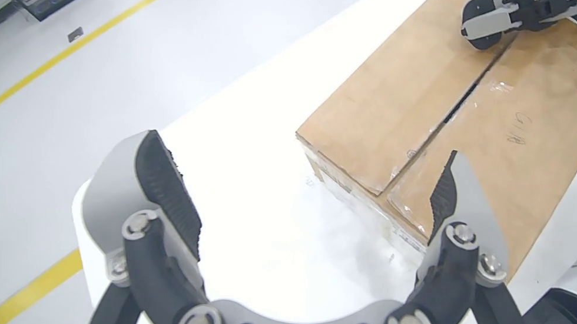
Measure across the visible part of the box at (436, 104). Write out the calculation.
True size ≈ 24.2 cm
Endpoints: (366, 60), (567, 187)
Size in pixels = √((567 - 366)² + (187 - 60)²) = 238 px
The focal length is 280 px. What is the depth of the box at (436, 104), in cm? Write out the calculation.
Distance from the camera = focal length · true size / size in pixels = 280 · 24.2 / 238 = 28.5 cm
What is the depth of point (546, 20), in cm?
26.9
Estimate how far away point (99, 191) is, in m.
0.084
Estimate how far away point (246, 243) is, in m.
0.440
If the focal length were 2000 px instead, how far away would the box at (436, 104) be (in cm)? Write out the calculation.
Distance from the camera = focal length · true size / size in pixels = 2000 · 24.2 / 238 = 203.4 cm
